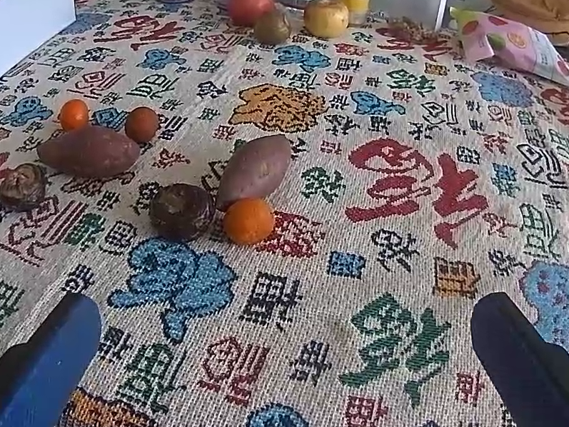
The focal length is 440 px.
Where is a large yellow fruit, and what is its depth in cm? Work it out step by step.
Location: (325, 18)
Edge pixels: (304, 17), (348, 17)
Apparent size = 348 - 304 = 44 px
Actual size ~ 6.2 cm
Depth = focal length * actual size / apparent size = 440 * 6.2 / 44 = 62.0 cm
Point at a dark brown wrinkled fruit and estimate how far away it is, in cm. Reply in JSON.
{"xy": [183, 208], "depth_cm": 28.0}
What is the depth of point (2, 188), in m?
0.281
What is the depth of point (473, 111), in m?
0.464
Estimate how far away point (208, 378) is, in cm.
21.1
